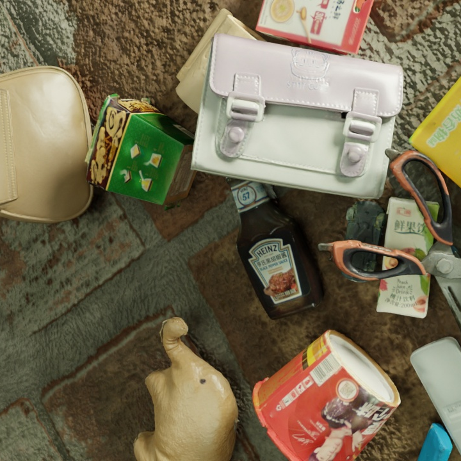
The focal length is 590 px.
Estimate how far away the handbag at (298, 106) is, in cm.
60.7
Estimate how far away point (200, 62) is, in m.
0.649
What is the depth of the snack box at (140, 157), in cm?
72.6
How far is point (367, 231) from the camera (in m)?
0.637
